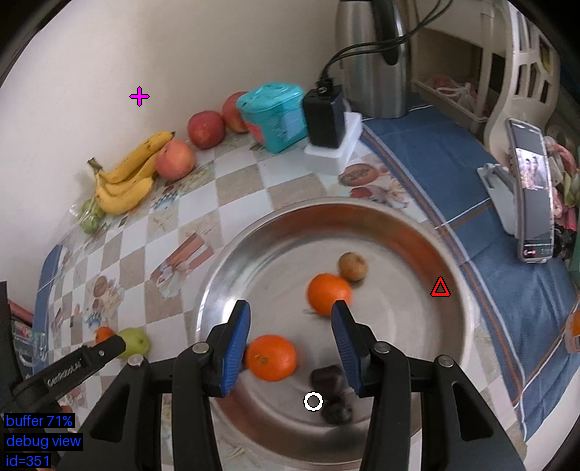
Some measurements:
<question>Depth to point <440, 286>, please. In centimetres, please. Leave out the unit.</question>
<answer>15.6</answer>
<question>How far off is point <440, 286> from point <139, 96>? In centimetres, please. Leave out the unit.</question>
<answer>56.5</answer>
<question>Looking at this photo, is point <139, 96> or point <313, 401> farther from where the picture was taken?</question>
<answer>point <139, 96></answer>
